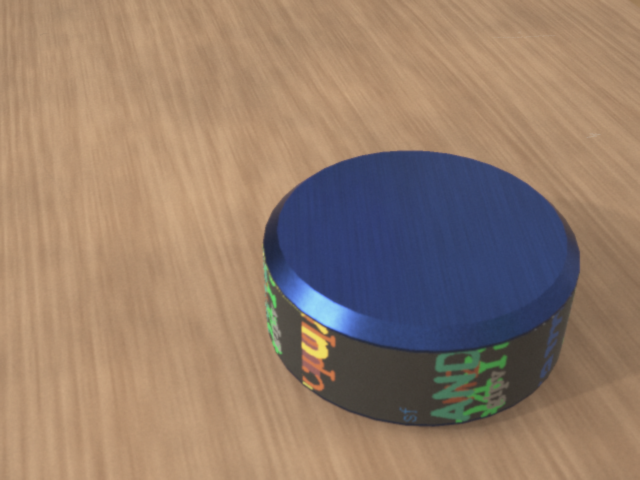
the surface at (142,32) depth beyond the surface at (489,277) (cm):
19.5
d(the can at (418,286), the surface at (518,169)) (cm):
12.1
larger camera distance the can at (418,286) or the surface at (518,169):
surface at (518,169)
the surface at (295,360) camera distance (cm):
22.7
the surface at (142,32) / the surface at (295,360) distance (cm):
23.9
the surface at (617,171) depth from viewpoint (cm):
31.7
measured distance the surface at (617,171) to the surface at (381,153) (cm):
10.6
